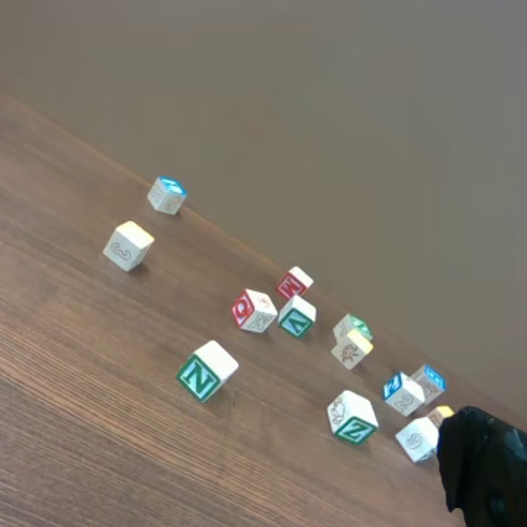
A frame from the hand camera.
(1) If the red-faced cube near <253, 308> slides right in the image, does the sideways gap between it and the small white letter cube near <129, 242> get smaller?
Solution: No
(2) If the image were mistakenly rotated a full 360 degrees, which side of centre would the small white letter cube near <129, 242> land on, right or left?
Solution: Left
